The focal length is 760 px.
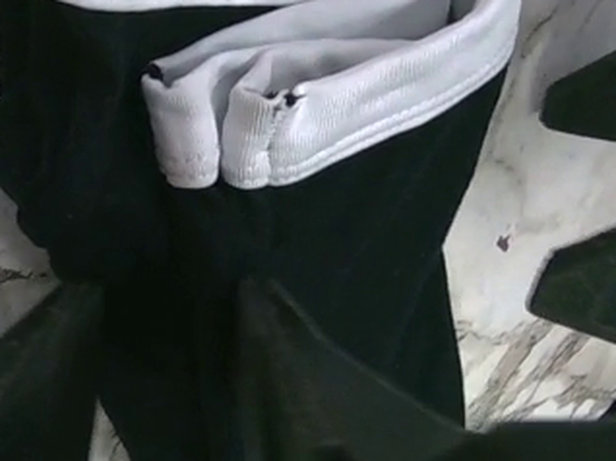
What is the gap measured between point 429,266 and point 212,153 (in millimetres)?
82

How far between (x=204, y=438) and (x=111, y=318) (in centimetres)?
3.6

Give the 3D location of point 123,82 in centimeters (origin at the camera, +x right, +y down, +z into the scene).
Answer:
(-2.9, -2.3, 11.6)

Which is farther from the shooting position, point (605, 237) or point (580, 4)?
point (580, 4)

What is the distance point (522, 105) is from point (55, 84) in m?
0.155

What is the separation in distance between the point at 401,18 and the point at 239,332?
6.8cm

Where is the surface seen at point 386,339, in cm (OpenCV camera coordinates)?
(1.8, 2.6, 18.5)

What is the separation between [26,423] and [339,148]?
0.246ft

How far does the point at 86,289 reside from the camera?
0.128 m

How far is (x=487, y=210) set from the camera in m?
0.237

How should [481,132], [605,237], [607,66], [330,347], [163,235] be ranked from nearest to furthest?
[330,347], [163,235], [605,237], [481,132], [607,66]

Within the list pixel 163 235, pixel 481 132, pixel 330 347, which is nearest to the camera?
pixel 330 347

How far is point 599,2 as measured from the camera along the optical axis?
0.782 ft

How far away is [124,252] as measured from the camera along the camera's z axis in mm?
131

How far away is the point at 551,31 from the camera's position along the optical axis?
0.227 meters

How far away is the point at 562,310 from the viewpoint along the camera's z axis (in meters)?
0.164

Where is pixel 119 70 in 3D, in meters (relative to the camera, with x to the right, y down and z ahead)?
(-0.029, -0.025, 0.113)

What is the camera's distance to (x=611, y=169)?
27.9cm

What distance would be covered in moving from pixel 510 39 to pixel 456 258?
96mm

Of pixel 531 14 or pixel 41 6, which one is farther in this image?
pixel 531 14

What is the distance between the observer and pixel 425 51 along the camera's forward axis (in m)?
0.132

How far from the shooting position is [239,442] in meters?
0.152

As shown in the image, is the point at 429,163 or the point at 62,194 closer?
the point at 62,194
